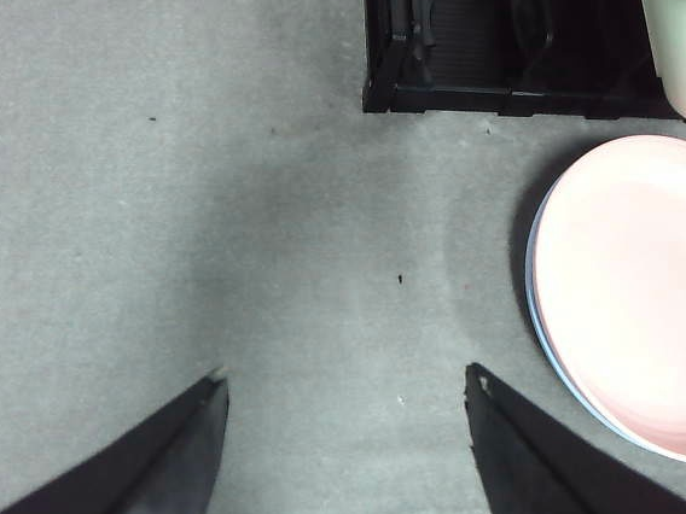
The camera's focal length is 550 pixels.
The estimated depth of the spot at pixel x=310, y=346 from the camera is 32 centimetres.
Comparing how far the spot at pixel x=358, y=474 and the spot at pixel x=337, y=25 are from the camera, the nearer is the spot at pixel x=358, y=474.
The camera's distance to the spot at pixel x=523, y=352 comes out to 34 centimetres.
Straight-line distance, the spot at pixel x=500, y=144 to the spot at pixel x=523, y=352: 14 centimetres.
The distance from the spot at pixel x=358, y=474 to the spot at pixel x=393, y=327 is 8 centimetres.
Looking through the camera, the spot at pixel x=393, y=327 is about 33 centimetres away.
From the viewpoint of this photo, the spot at pixel x=500, y=144 is 37 centimetres away.
Along the camera's viewing axis, the spot at pixel x=651, y=348 is 35 centimetres out.
